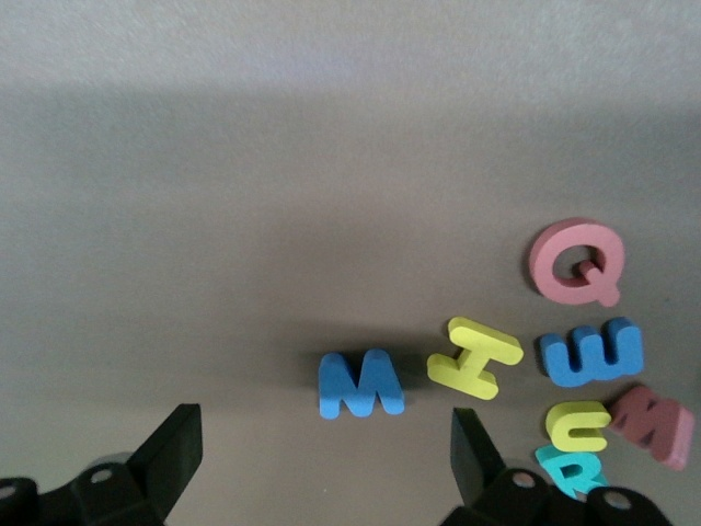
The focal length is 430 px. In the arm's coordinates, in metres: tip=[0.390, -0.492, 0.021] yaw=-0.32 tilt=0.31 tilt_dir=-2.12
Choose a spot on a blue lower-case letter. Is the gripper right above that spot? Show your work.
Blue lower-case letter: at (340, 388)
Where the gripper would land: (334, 389)
Gap right in the image ≈ 0.003 m
Gap up in the image ≈ 0.001 m
Image right, in the arm's axes = (cos(yaw), sin(yaw)) = (cos(-0.32), sin(-0.32)) = (0.949, -0.315)
Image up, in the arm's axes = (-sin(yaw), cos(yaw)) = (0.315, 0.949)
Move = gap right × image right + gap up × image up = 0.003 × (0.949, -0.315) + 0.001 × (0.315, 0.949) = (0.003, 0.000) m
New position = tip + move = (0.390, -0.492) + (0.003, 0.000) = (0.393, -0.492) m
Length of the move = √(0.003² + 0.000²) = 0.003 m
Lined up (within 0.02 m)? 0.003 < 0.02, so yes
